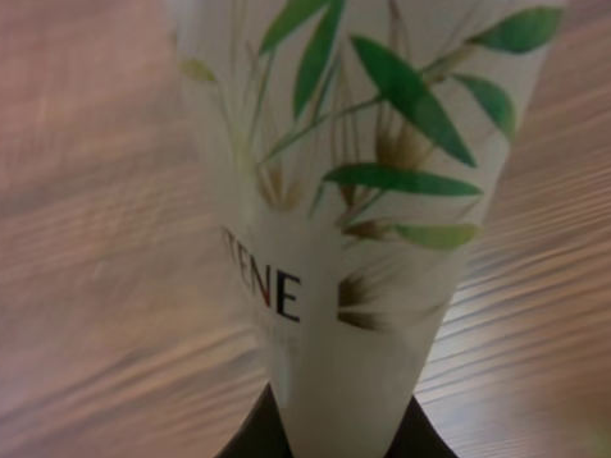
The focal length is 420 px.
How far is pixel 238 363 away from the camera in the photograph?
0.699 ft

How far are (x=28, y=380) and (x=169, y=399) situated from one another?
0.07m

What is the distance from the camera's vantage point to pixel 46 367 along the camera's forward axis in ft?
0.72

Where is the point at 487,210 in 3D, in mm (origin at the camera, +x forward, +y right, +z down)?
(170, 77, -8)

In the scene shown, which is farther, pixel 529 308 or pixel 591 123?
pixel 529 308

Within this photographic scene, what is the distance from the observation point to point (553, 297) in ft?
0.62

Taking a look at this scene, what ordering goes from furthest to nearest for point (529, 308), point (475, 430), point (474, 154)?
point (475, 430) > point (529, 308) > point (474, 154)

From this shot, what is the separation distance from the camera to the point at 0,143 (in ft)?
0.55

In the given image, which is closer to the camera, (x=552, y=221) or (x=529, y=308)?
(x=552, y=221)

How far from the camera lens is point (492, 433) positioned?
0.750ft

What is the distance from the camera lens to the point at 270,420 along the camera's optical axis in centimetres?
6.5

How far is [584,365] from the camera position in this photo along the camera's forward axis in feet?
0.67

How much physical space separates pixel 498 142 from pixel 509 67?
2.8 centimetres

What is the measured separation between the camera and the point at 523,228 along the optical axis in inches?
6.81

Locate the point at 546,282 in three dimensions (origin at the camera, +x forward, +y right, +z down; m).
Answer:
(0.184, 0.112, 0.025)

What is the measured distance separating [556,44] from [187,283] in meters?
0.18

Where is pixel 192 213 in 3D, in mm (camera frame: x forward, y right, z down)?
(177, -47, -7)

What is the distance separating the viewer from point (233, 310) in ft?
0.65

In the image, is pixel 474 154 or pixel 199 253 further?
pixel 199 253

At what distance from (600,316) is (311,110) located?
0.18m

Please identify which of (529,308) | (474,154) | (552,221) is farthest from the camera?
(529,308)

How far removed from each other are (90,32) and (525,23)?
152 mm

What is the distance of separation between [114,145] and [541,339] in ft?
0.70
